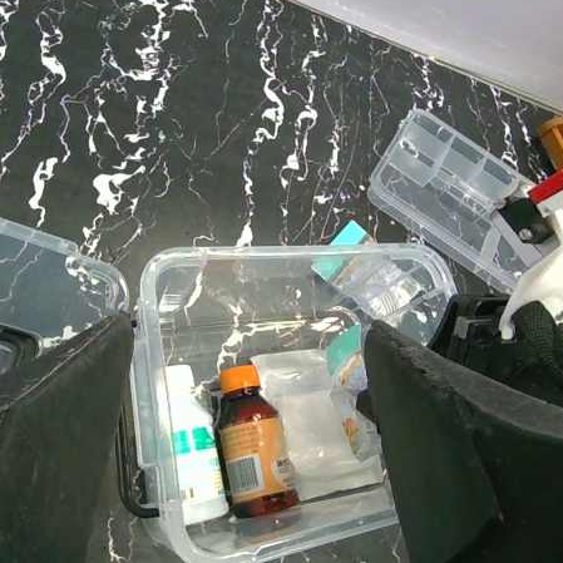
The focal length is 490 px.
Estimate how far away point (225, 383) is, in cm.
35.3
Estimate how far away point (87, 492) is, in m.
0.114
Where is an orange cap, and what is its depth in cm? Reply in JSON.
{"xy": [240, 378], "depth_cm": 35.2}
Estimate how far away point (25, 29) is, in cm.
45.8
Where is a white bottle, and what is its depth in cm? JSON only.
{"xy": [201, 484], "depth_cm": 30.4}
